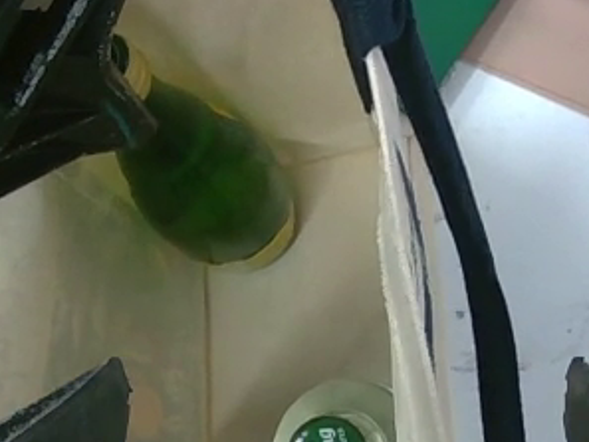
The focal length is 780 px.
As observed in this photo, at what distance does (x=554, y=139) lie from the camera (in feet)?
1.422

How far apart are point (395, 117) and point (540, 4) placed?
1.016 ft

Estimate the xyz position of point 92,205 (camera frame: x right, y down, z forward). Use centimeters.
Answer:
(-8.4, -0.6, 33.1)

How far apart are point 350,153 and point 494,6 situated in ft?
0.404

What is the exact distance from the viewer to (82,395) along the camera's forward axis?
0.421 ft

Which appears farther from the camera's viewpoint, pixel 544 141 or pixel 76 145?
pixel 544 141

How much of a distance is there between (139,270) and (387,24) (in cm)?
23.2

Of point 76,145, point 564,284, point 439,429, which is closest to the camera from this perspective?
point 439,429

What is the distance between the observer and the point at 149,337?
0.384 meters

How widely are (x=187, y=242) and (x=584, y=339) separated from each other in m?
0.212

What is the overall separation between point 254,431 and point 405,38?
28.4 cm

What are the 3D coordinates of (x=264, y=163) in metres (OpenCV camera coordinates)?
(-0.014, -0.027, 0.376)

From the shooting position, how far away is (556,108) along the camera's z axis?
0.438 m

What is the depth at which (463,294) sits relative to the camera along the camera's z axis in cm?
41.8

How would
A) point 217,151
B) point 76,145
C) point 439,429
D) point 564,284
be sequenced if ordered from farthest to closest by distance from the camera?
point 564,284
point 217,151
point 76,145
point 439,429

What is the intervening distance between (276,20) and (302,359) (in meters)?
0.204

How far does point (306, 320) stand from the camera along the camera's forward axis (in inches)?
16.84

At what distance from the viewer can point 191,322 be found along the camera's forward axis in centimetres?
42.6

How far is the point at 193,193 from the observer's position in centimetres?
33.9

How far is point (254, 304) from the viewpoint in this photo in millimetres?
435

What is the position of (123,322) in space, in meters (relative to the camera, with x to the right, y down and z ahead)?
(-0.078, 0.047, 0.361)
